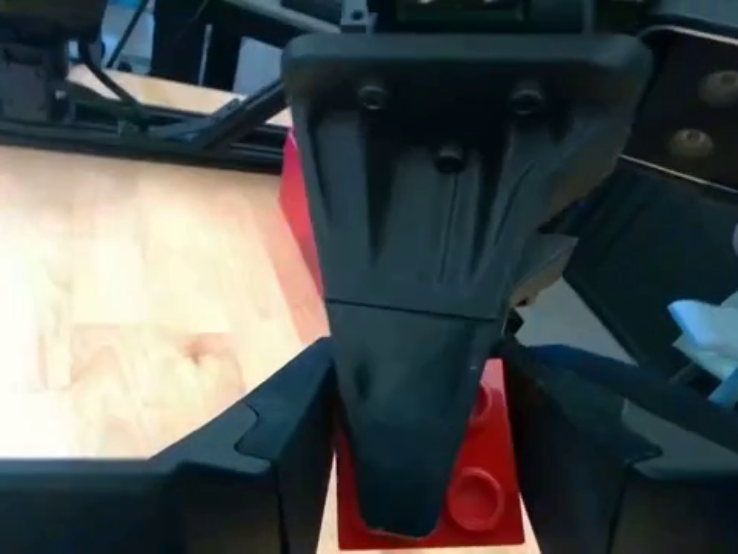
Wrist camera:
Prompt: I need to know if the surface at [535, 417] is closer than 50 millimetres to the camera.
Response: no

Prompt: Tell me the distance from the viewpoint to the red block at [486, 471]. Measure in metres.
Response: 0.087 metres

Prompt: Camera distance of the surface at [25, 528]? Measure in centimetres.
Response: 3.6 centimetres

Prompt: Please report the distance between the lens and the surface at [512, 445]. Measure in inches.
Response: 3.6 inches

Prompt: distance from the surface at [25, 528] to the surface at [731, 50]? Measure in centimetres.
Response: 14.1 centimetres

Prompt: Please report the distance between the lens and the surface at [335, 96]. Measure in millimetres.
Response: 84 millimetres

